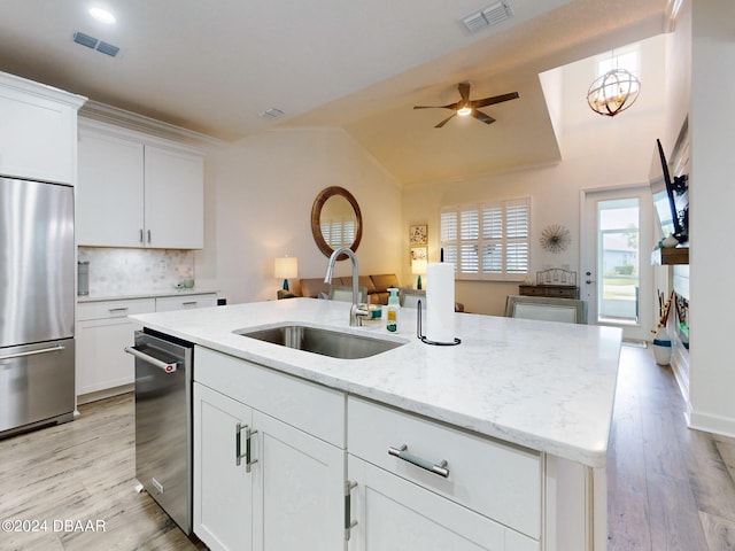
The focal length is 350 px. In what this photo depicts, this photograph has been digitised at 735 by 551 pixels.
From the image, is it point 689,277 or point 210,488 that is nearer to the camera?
point 210,488

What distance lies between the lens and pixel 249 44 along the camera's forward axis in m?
2.51

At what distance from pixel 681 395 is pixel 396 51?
3.74m

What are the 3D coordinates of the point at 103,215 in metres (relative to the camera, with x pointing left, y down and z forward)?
(2.32, -0.53, 3.12)

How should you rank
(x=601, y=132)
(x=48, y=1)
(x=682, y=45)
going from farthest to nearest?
(x=601, y=132), (x=682, y=45), (x=48, y=1)

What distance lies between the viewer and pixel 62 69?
9.08 ft

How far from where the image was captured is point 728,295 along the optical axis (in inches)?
95.3

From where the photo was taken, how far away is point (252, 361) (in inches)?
46.9

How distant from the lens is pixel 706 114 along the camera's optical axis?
2.48 m

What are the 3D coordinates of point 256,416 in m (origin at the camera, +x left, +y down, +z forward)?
(0.37, 0.47, 1.18)

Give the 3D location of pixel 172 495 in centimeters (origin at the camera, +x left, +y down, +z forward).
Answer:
(86, 97, 156)

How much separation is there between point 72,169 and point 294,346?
234cm

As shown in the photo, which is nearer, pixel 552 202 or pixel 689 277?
pixel 689 277

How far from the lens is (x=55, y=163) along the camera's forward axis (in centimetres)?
260

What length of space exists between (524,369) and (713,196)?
2.56 meters

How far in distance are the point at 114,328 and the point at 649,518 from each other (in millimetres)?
3812

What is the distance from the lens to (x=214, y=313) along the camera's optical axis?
6.43ft

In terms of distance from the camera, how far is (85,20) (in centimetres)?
222

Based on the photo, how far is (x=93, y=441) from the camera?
93.9 inches

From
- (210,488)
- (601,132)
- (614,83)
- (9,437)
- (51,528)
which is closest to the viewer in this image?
(210,488)

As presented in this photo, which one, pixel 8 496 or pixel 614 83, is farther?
pixel 614 83

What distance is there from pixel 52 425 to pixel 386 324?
8.95 feet

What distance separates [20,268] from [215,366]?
213cm
